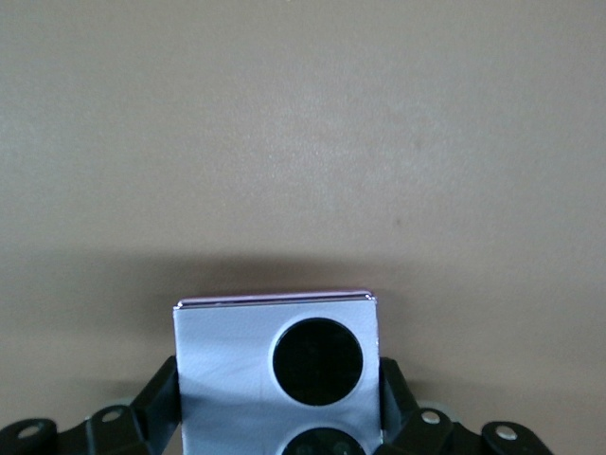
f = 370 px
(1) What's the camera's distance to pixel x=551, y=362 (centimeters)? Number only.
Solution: 14.8
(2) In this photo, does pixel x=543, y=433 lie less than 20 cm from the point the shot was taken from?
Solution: yes
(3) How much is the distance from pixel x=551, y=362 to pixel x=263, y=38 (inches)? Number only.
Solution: 6.9
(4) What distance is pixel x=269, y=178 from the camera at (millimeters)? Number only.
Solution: 145
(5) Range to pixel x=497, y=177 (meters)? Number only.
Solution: 0.147
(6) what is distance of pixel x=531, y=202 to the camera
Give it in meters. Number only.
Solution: 0.147
